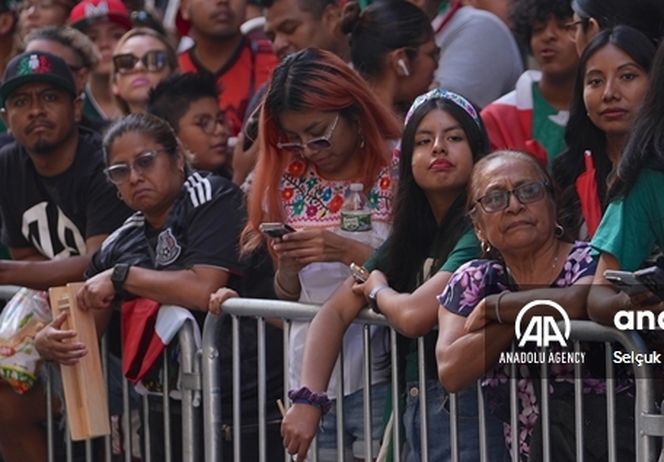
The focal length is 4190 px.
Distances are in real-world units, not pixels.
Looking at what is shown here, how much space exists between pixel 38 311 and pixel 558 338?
3.48 m

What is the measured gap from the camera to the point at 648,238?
411 inches

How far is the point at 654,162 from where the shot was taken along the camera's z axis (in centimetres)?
1056

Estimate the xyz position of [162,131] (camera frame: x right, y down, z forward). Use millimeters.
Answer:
(-539, -315, 13315)

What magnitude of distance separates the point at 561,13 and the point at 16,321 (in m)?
2.16

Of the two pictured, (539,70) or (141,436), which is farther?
(539,70)

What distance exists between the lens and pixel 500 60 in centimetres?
1605

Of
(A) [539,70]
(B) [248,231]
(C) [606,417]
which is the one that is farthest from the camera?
(A) [539,70]

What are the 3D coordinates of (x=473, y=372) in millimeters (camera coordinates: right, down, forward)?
(359, 357, 10589)

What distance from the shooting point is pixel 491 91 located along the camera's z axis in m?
15.9

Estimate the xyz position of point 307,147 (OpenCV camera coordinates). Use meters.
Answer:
(-0.07, -0.24, 12.34)

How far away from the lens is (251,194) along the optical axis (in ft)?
41.1

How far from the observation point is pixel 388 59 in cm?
1428

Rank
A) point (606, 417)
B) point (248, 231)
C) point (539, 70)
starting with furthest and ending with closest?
point (539, 70)
point (248, 231)
point (606, 417)

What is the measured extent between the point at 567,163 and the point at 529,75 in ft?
8.34

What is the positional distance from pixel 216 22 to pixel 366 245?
5507 millimetres

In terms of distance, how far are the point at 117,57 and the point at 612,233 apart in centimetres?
617

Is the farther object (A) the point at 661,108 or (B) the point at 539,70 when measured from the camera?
(B) the point at 539,70

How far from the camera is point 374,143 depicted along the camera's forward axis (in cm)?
1244

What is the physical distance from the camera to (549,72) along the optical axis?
1418 centimetres

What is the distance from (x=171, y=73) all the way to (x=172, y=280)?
3.71 m

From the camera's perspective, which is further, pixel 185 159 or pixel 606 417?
pixel 185 159

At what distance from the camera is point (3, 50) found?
18.9 meters
